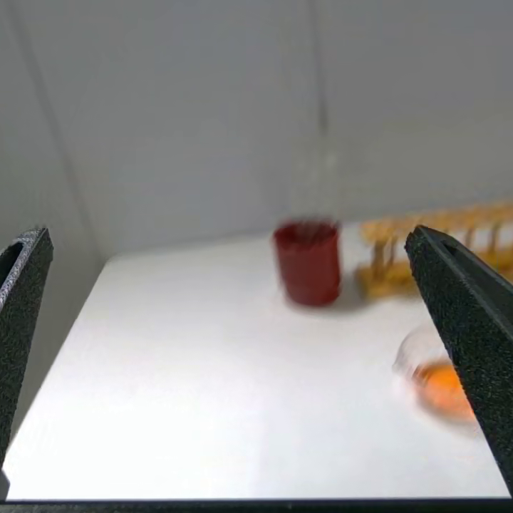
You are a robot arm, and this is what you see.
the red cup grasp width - 3 inches
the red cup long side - 4 inches
